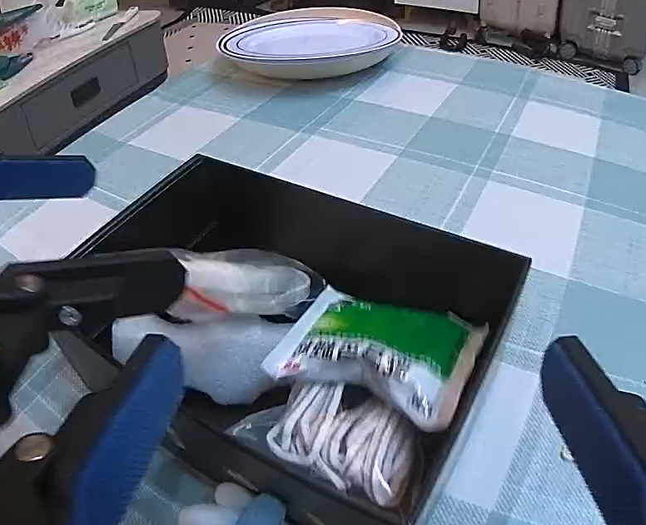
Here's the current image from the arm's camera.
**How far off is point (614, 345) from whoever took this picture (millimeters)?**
240

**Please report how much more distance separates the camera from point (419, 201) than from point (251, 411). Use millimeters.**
113

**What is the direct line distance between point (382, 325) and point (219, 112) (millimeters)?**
321

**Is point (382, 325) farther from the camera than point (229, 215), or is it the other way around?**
point (229, 215)

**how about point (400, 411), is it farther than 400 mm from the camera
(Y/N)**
N

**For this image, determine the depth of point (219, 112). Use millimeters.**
457

